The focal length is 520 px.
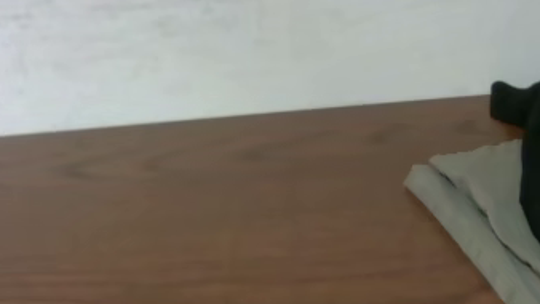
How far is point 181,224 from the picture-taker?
455 millimetres

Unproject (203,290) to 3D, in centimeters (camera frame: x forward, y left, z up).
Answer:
(37.3, 4.5, -9.8)

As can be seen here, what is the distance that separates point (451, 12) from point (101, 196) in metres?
0.398

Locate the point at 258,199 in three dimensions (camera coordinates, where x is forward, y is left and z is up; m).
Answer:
(0.468, 0.009, -0.042)

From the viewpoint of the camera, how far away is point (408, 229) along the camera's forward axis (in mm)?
386

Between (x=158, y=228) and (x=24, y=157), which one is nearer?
(x=158, y=228)

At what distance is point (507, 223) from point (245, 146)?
29.5 cm

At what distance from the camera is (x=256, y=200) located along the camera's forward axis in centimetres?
46.6

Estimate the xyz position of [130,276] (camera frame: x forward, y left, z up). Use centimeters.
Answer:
(40.6, 10.2, -9.3)

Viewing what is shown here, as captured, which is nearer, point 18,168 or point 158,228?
point 158,228

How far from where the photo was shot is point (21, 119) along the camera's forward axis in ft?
2.289

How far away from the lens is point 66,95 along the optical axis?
0.669 m

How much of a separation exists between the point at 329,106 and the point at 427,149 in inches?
6.13

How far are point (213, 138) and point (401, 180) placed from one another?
0.233 metres

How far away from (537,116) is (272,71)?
29.3 centimetres

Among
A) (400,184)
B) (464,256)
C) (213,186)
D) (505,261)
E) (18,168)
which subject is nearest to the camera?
(505,261)

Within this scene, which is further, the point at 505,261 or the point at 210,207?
the point at 210,207

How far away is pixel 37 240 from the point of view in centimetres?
47.6

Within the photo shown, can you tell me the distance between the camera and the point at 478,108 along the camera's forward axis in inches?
21.58

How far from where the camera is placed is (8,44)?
65.1cm

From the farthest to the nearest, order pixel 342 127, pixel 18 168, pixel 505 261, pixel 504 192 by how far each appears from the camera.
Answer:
1. pixel 18 168
2. pixel 342 127
3. pixel 504 192
4. pixel 505 261

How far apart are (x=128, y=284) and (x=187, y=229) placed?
67 millimetres

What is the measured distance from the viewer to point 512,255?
1.085 ft
